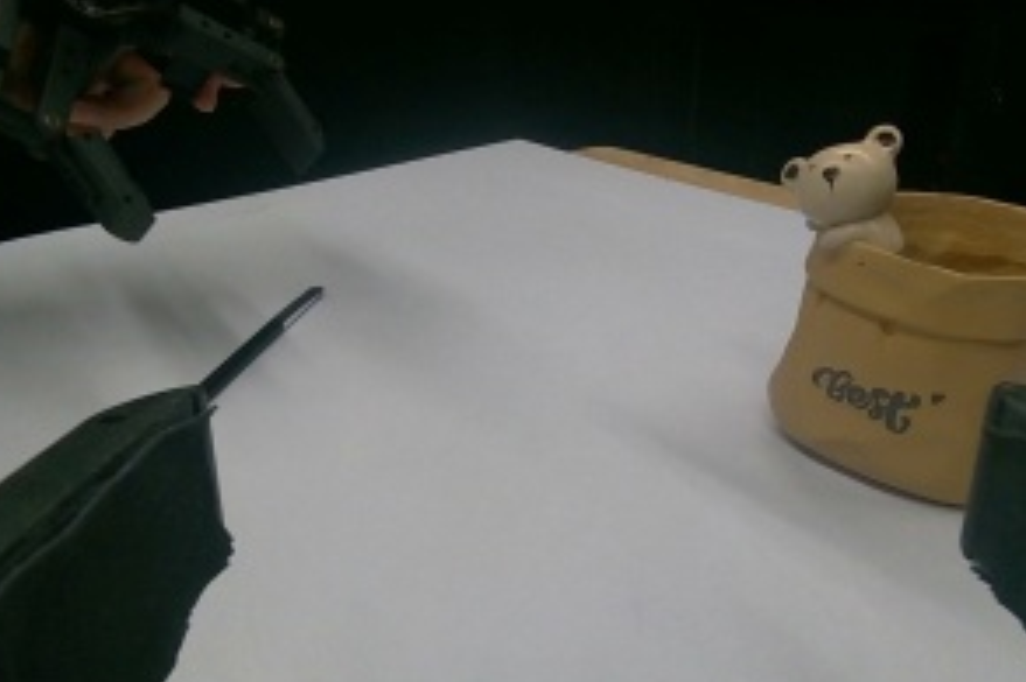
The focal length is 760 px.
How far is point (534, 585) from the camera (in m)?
0.22
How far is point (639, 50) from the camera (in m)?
1.53
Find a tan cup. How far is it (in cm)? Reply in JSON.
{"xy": [936, 320], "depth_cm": 20.8}
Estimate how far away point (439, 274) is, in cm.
42.8
